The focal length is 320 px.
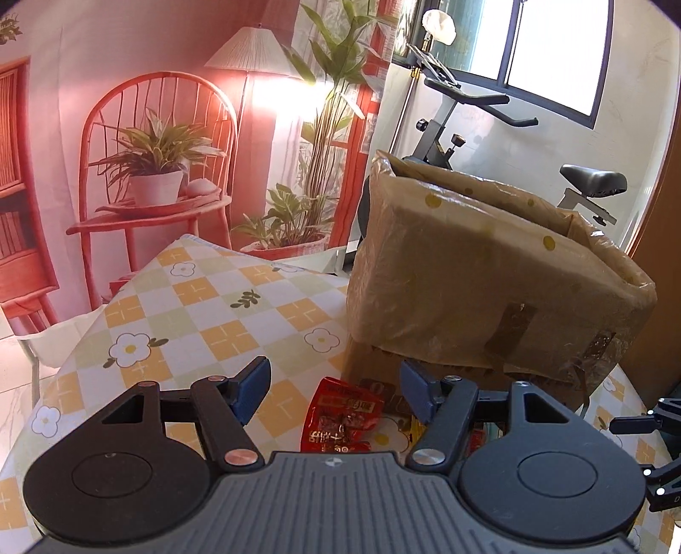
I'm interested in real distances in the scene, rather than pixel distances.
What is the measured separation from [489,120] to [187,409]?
1.516 meters

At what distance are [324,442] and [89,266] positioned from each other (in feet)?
2.464

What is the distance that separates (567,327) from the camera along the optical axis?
0.217m

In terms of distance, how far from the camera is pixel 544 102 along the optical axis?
3.240 feet

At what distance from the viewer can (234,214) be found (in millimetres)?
874

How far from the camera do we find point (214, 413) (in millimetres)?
78

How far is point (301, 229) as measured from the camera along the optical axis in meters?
1.069

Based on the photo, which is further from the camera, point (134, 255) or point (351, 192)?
point (351, 192)

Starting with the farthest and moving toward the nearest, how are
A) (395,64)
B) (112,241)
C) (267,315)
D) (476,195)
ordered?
(395,64) → (112,241) → (267,315) → (476,195)

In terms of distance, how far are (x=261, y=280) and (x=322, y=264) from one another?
2.490 ft

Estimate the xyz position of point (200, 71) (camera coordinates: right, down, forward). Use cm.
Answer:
(-31.0, -50.0, 56.2)

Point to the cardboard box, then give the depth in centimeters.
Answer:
[477, 290], 21.5 centimeters

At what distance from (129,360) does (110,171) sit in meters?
0.523

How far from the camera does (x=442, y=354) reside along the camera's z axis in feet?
0.816

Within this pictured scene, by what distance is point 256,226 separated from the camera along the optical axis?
3.097 feet

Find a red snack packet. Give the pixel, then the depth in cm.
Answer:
(341, 420), 28.5 cm

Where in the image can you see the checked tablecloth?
(204,315)

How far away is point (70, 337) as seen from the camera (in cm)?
67.0

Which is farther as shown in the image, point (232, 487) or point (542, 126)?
point (542, 126)

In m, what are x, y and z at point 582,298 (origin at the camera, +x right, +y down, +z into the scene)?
(0.197, 0.008, 0.197)
